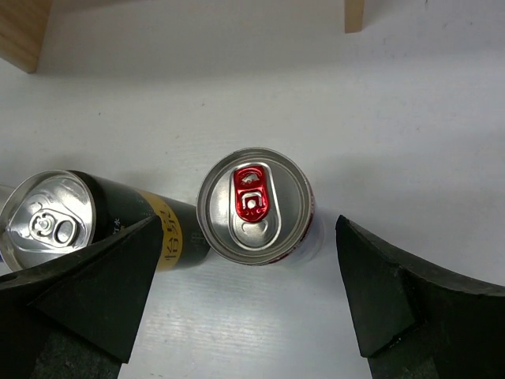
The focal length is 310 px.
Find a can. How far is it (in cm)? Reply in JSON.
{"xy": [258, 219], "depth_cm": 12.9}
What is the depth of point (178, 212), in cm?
21.7
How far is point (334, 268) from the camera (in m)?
0.245
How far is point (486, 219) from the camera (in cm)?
22.7
